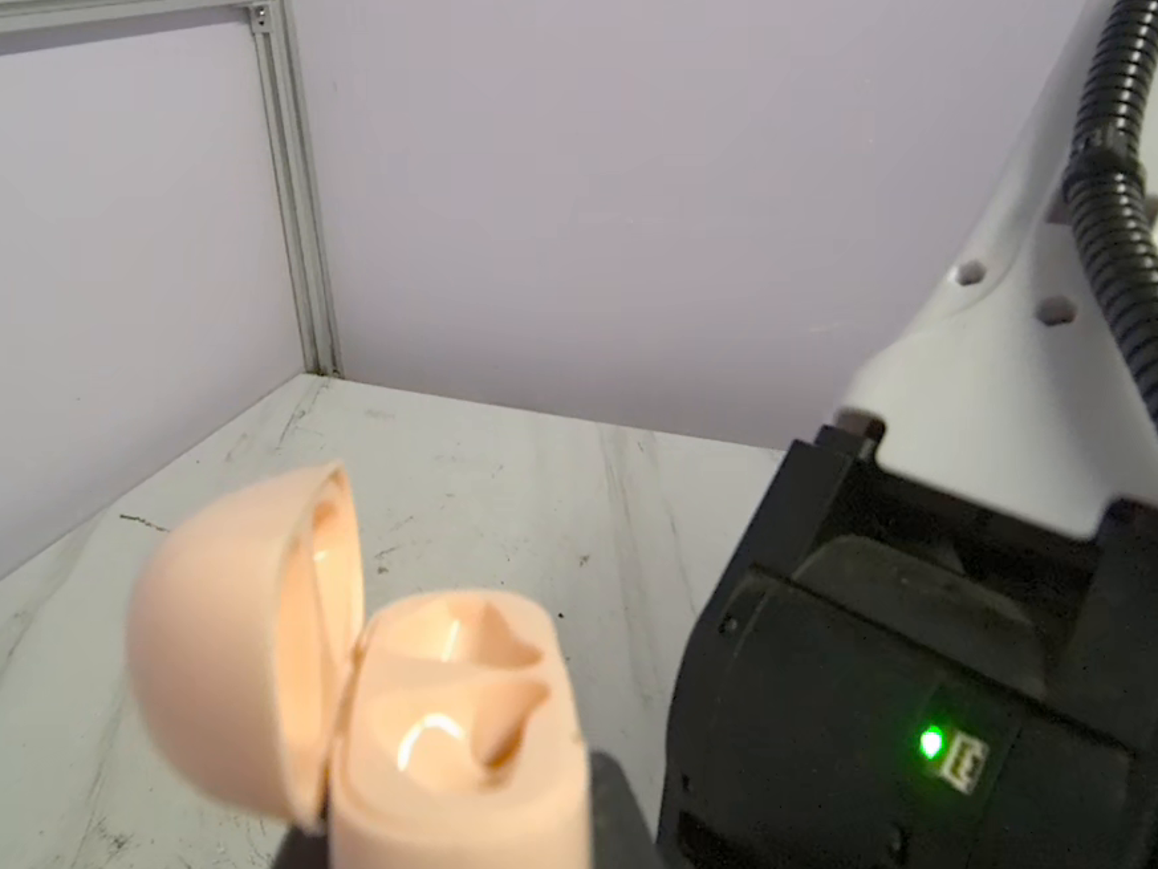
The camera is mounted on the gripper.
<question>Quick check: is the lid less than 3.2 centimetres wide? (yes/no)</question>
<answer>Yes</answer>
<question>To place the lid at the horizontal centre of the image, should we move it left or right?</question>
<answer>Right</answer>
